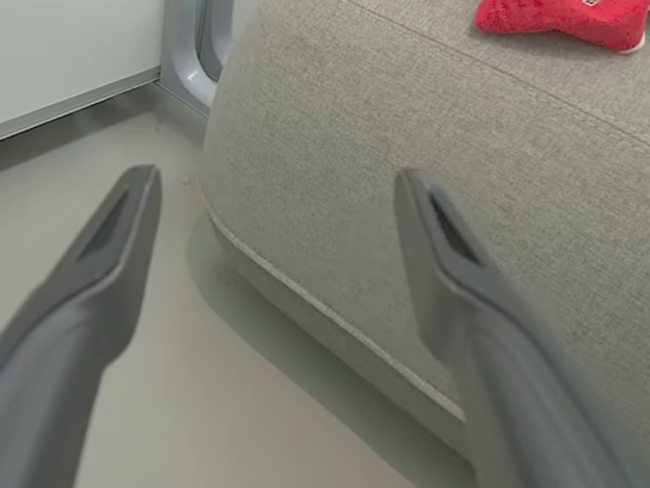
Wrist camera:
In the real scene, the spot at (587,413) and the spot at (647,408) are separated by 31.0 centimeters, point to point.
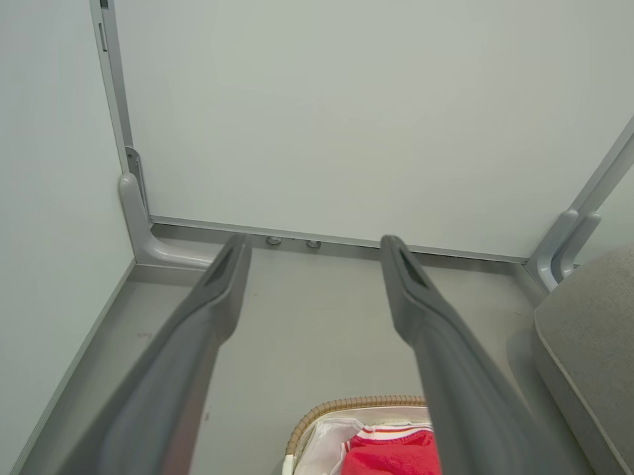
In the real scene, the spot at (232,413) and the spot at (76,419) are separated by 22.7 centimeters, point to point.
